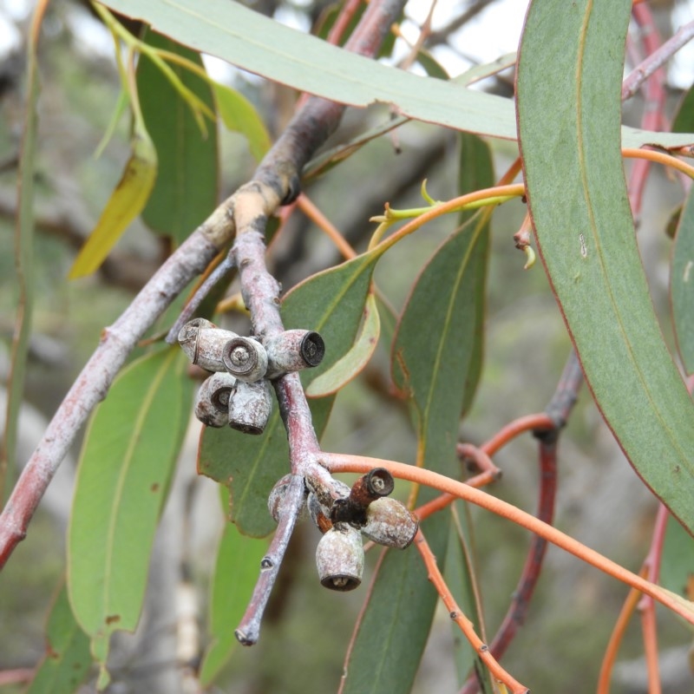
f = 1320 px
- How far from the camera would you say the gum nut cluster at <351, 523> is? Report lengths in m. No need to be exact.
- About 0.19 m from the camera.
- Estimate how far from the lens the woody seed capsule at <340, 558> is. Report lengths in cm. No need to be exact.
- I'd say 19 cm.
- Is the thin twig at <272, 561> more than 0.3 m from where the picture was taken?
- No
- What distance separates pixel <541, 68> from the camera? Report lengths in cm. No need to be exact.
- I'd say 23 cm.
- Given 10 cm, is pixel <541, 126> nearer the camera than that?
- No
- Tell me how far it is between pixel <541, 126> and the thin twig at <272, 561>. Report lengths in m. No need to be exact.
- Roughly 0.09 m.
